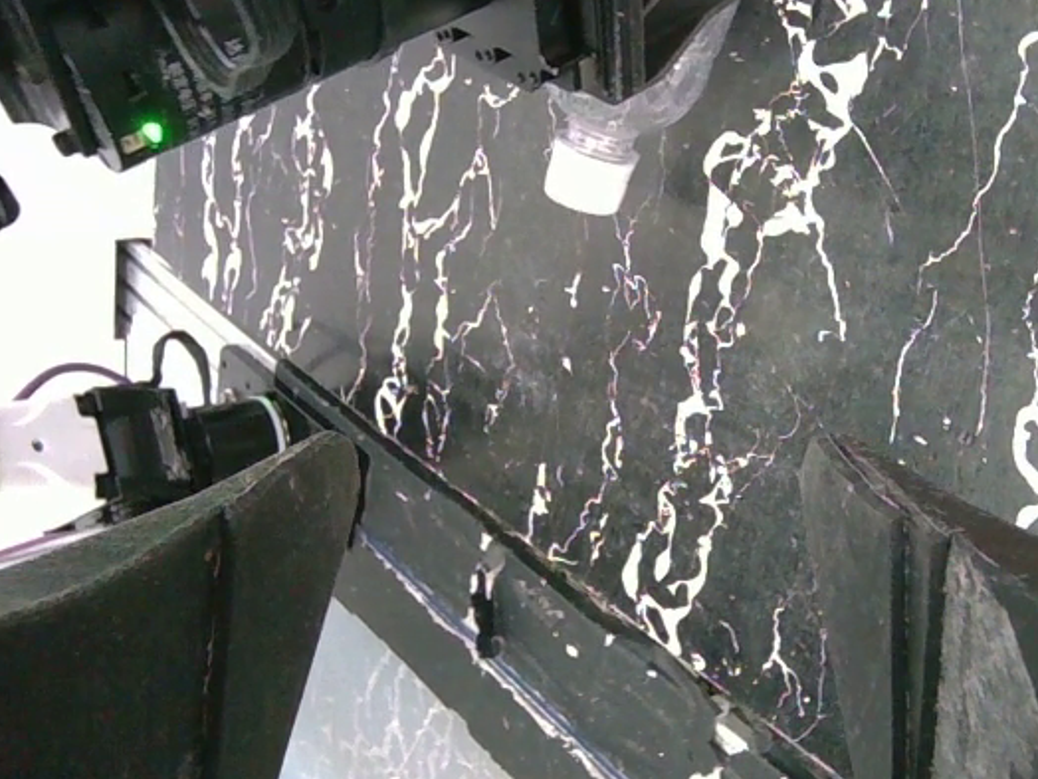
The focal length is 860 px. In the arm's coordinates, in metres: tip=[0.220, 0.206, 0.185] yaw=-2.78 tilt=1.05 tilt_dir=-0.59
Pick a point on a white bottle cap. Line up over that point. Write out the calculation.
White bottle cap: at (601, 183)
Where the gripper would land: (970, 371)
Gap right in the image ≈ -0.117 m
Gap up in the image ≈ 0.064 m
Image right, in the arm's axes = (cos(yaw), sin(yaw)) = (cos(-2.78), sin(-2.78)) = (-0.935, -0.354)
Image up, in the arm's axes = (-sin(yaw), cos(yaw)) = (0.354, -0.935)
Move = gap right · image right + gap up · image up = -0.117 · (-0.935, -0.354) + 0.064 · (0.354, -0.935) = (0.132, -0.018) m
Goal = tip + move = (0.220, 0.206) + (0.132, -0.018) = (0.352, 0.188) m
Length of the move = √(0.132² + (-0.018)²) = 0.133 m
Lined up before the move (within 0.02 m)? 0.133 ≥ 0.02, so no
